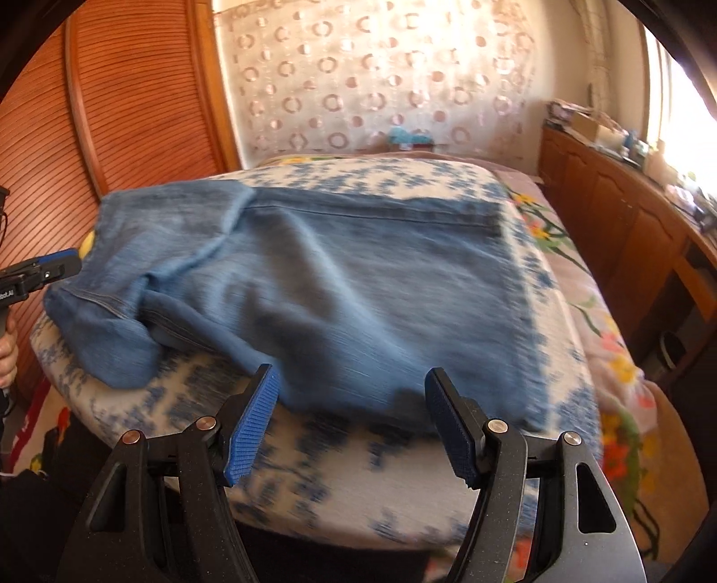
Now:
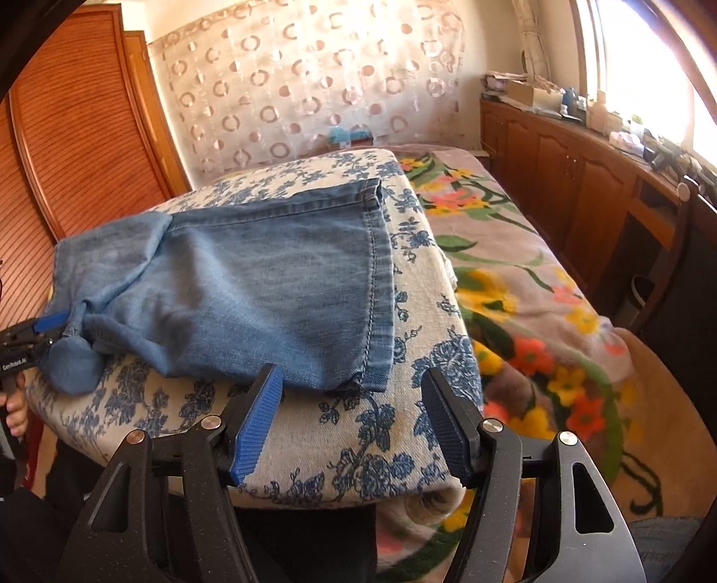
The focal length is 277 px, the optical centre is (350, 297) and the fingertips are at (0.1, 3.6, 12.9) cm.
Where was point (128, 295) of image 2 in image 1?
[203, 274]
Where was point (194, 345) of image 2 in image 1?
[329, 365]
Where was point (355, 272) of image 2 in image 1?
[498, 306]
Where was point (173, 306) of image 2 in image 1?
[278, 303]
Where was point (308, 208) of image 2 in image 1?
[430, 219]
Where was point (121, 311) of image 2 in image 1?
[193, 293]
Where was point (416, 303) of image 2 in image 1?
[553, 348]
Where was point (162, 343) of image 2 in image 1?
[263, 349]
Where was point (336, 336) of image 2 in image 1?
[497, 377]
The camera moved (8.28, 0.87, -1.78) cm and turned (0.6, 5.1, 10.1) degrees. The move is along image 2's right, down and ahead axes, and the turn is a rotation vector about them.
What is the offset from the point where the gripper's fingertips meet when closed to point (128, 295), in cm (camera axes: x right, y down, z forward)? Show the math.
In image 1: (203, 274)
Lens distortion: too large to triangulate
Estimated depth ~ 20.8 cm
Right of the camera ~ -21.9 cm
Down from the camera ~ -0.2 cm
Offset = (right, down, depth) - fingertips = (-21.9, -0.2, 20.8) - (0.1, 3.6, 12.9) = (-22.0, -3.8, 7.9) cm
Between the fingers? no
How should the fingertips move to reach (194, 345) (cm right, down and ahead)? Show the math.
In image 1: (329, 365)
Lens distortion: too large to triangulate
Estimated depth ~ 14.5 cm
Right of the camera ~ -9.3 cm
Down from the camera ~ 2.8 cm
Offset = (right, down, depth) - fingertips = (-9.3, 2.8, 14.5) - (0.1, 3.6, 12.9) = (-9.4, -0.8, 1.6) cm
Between the fingers? no
